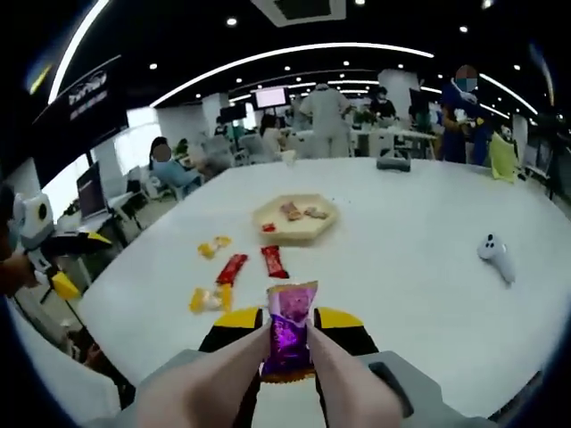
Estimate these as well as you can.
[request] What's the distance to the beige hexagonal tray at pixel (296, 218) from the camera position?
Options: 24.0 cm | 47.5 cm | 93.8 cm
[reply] 47.5 cm
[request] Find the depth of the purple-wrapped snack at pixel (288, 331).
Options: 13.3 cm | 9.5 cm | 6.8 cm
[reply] 9.5 cm
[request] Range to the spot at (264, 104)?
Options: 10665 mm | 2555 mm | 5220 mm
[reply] 2555 mm
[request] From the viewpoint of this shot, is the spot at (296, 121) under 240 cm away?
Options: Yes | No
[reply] No
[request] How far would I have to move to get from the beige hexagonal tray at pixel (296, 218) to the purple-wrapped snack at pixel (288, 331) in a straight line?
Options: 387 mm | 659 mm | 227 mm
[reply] 387 mm
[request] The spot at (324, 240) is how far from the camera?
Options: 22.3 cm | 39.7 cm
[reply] 39.7 cm
